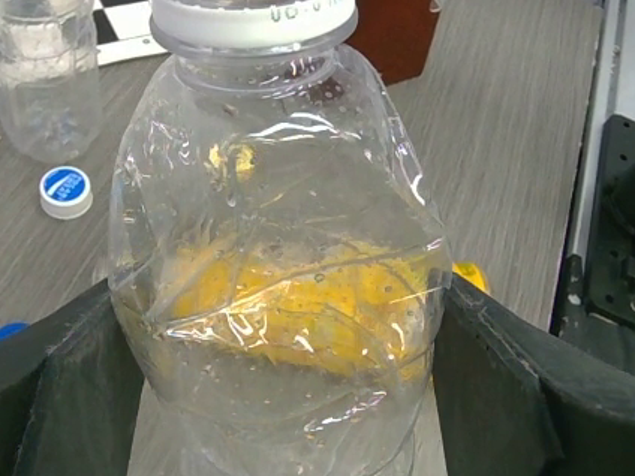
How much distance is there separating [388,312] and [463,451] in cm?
2.7

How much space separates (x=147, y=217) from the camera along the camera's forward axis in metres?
0.10

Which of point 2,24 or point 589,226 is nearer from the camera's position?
point 2,24

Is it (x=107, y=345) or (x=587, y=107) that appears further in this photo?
(x=587, y=107)

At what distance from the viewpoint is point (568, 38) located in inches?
24.06

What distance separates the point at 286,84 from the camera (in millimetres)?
94

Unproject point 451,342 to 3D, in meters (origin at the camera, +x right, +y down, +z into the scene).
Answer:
(0.025, 0.019, 0.122)

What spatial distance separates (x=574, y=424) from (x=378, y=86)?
0.215 ft

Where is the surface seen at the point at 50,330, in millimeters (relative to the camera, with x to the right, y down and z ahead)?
(-43, 15, 103)

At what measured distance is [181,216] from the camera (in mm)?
102

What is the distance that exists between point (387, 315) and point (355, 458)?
3.3cm

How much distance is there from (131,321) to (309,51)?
5.6 centimetres

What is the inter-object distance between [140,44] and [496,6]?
1.120ft

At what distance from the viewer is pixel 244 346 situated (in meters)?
0.11

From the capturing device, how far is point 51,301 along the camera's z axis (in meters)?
0.36

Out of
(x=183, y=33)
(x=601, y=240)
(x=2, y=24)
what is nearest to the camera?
(x=183, y=33)

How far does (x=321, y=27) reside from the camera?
0.293 ft

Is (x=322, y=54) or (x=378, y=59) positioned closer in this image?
(x=322, y=54)

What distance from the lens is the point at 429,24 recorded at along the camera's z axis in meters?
0.48

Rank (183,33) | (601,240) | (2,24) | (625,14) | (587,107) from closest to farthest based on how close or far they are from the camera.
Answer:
(183,33)
(2,24)
(601,240)
(587,107)
(625,14)

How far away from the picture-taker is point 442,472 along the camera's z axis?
0.37 meters

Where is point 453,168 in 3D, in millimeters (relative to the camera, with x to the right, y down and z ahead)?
(102, -53, 489)

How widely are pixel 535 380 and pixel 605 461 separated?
0.02 m
